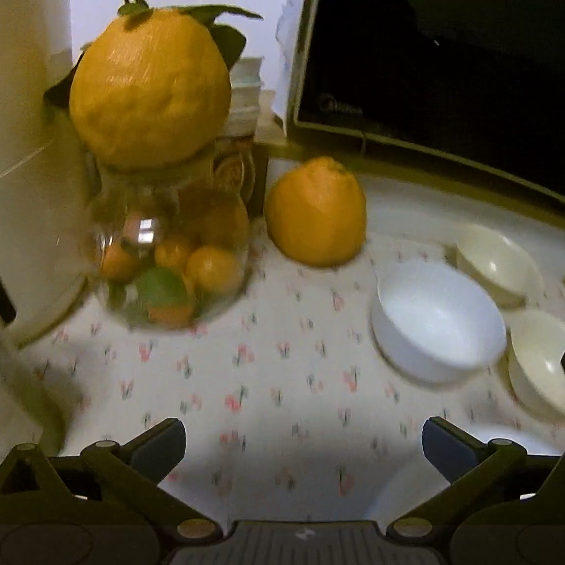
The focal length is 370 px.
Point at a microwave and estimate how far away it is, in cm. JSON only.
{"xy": [552, 96], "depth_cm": 22.8}
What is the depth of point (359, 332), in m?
0.294
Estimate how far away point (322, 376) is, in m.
0.260
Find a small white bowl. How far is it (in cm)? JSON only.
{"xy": [436, 326], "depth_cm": 30.5}
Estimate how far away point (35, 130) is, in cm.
15.4
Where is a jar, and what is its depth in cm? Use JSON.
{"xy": [171, 234], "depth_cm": 24.2}
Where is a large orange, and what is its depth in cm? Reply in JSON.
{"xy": [316, 208], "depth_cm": 28.9}
